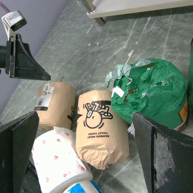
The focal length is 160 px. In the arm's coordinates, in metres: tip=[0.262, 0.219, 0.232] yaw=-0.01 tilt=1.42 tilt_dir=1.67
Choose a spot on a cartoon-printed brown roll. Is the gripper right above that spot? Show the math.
Cartoon-printed brown roll: at (100, 125)
Where the gripper would land: (153, 149)
Offset right in the picture ≈ -0.061 m
Offset up in the picture ≈ 0.034 m
Picture right, in the arm's axes = (cos(yaw), sin(yaw)) = (cos(-0.01), sin(-0.01)) = (1.000, -0.010)
Picture up, in the arm's axes = (-sin(yaw), cos(yaw)) = (0.010, 1.000)
Move = offset right · picture right + offset up · picture up = -0.061 · (1.000, -0.010) + 0.034 · (0.010, 1.000) = (-0.061, 0.035) m
Goal = tip + move = (0.262, 0.219) + (-0.061, 0.035) = (0.201, 0.254) m
Length of the move = √((-0.061)² + 0.035²) = 0.070 m
Lined up (within 0.02 m)? 0.070 ≥ 0.02, so no
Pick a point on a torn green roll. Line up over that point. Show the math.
Torn green roll: at (152, 92)
Where the gripper would land: (153, 149)
Offset right in the picture ≈ 0.048 m
Offset up in the picture ≈ 0.042 m
Picture right, in the arm's axes = (cos(yaw), sin(yaw)) = (cos(-0.01), sin(-0.01)) = (1.000, -0.010)
Picture up, in the arm's axes = (-sin(yaw), cos(yaw)) = (0.010, 1.000)
Move = offset right · picture right + offset up · picture up = 0.048 · (1.000, -0.010) + 0.042 · (0.010, 1.000) = (0.048, 0.042) m
Goal = tip + move = (0.262, 0.219) + (0.048, 0.042) = (0.310, 0.261) m
Length of the move = √(0.048² + 0.042²) = 0.064 m
Lined up before the move (within 0.02 m)? 0.064 ≥ 0.02, so no
